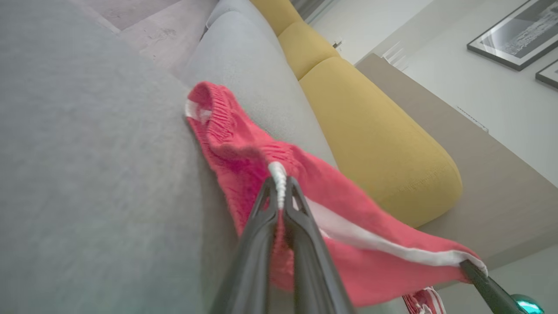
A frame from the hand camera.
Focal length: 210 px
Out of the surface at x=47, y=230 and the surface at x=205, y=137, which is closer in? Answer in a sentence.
Of the surface at x=47, y=230 and the surface at x=205, y=137, the shallower in depth is the surface at x=47, y=230.
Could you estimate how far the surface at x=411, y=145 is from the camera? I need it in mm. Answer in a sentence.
From where the picture was taken, the surface at x=411, y=145 is about 721 millimeters away.
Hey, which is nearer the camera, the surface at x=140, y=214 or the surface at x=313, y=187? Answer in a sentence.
In the comparison between the surface at x=140, y=214 and the surface at x=313, y=187, the closer to the camera is the surface at x=140, y=214.
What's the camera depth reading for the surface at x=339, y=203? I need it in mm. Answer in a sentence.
The surface at x=339, y=203 is at a depth of 152 millimeters.
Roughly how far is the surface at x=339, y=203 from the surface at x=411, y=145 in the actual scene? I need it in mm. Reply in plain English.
Straight-line distance, the surface at x=339, y=203 to the surface at x=411, y=145: 709 millimeters.
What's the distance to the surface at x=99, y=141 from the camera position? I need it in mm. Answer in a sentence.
Relative to the camera, the surface at x=99, y=141 sits at a depth of 118 millimeters.
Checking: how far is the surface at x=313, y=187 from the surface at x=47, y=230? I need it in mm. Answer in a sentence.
The distance of the surface at x=313, y=187 from the surface at x=47, y=230 is about 138 millimeters.
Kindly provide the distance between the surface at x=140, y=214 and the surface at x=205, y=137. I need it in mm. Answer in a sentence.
The direct distance between the surface at x=140, y=214 and the surface at x=205, y=137 works out to 81 millimeters.
